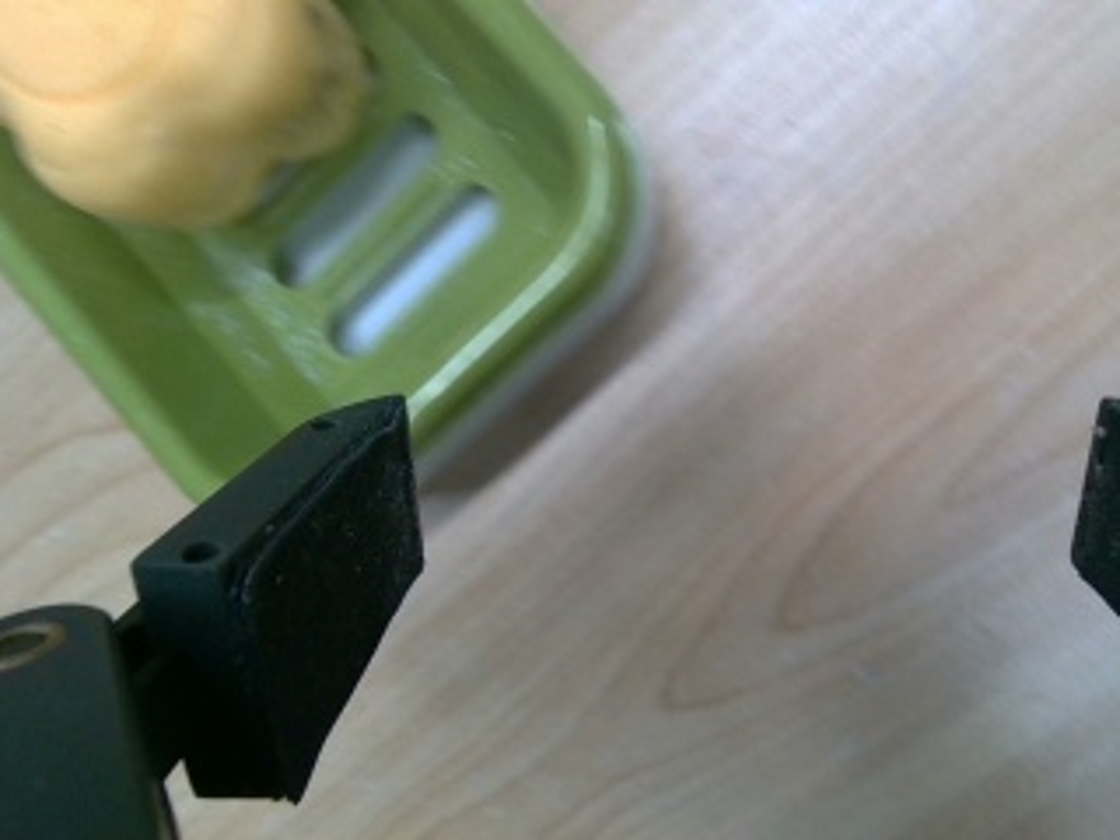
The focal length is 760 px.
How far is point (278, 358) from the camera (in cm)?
14.7
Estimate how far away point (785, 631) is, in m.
0.150
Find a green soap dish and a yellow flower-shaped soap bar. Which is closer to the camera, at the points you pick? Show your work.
Green soap dish: pixel (435, 253), depth ≈ 14.4 cm
Yellow flower-shaped soap bar: pixel (155, 96), depth ≈ 11.1 cm
Depths: 11.1 < 14.4
Closer: yellow flower-shaped soap bar
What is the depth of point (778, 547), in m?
0.148
